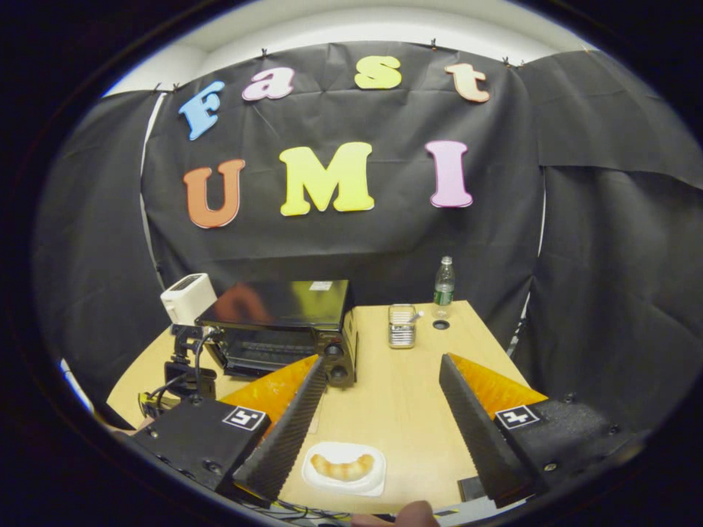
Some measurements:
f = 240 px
The depth of point 469,129 exceeds that of point 242,394 by 61 centimeters.
The depth of point 367,247 exceeds that of point 266,321 by 44 centimeters.
Taking depth into account, point 266,321 and point 469,129 are 100 centimeters apart.
Point 403,239 lies at roughly 84 centimeters from the camera.
